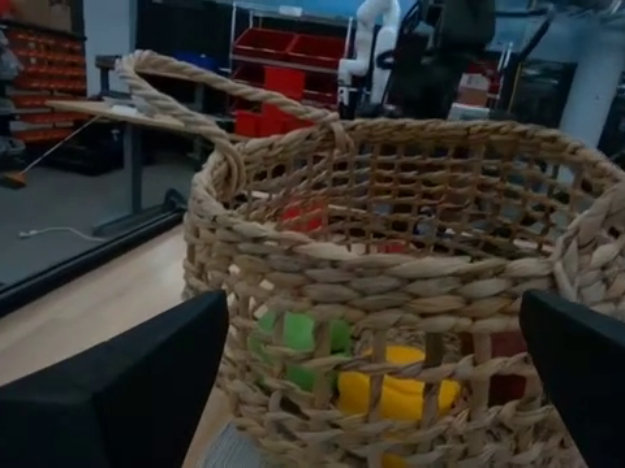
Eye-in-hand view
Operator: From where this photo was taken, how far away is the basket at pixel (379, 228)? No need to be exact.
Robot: roughly 40 cm
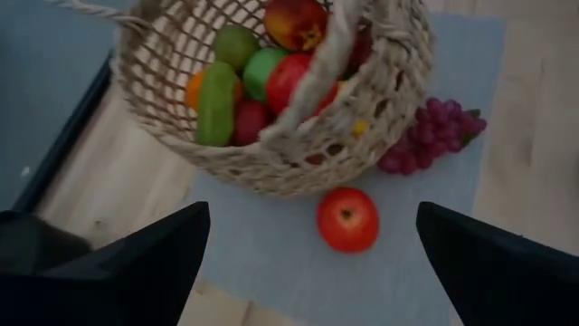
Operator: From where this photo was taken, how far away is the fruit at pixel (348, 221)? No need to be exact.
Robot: roughly 32 cm
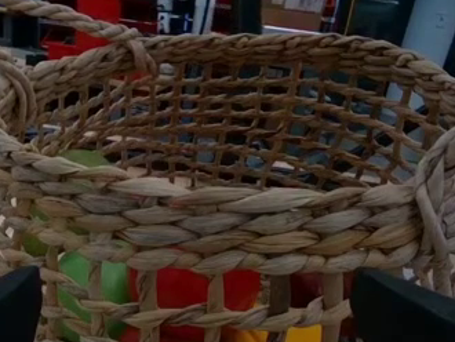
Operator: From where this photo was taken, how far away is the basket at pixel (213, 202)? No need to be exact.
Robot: roughly 15 cm
